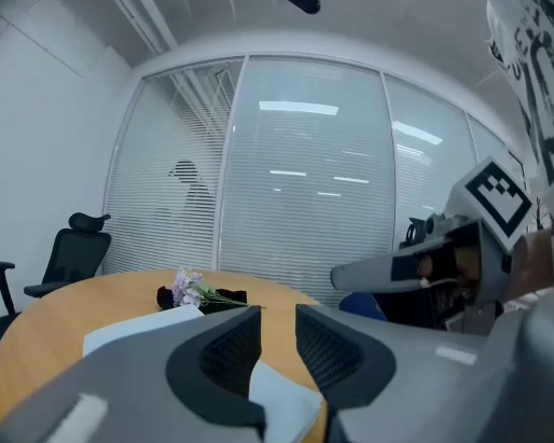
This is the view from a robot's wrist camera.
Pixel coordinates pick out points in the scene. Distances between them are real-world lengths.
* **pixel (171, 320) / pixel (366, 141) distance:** 131 cm
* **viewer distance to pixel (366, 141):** 96 cm
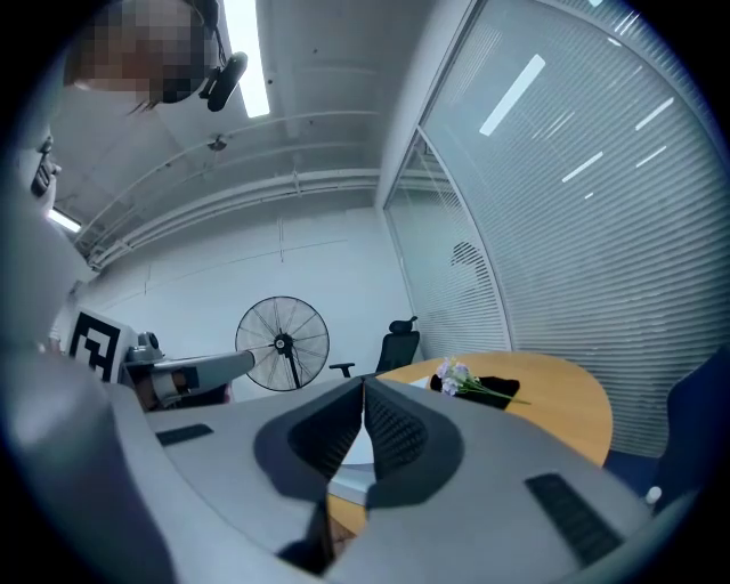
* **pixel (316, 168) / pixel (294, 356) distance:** 251 cm
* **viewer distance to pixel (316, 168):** 214 cm
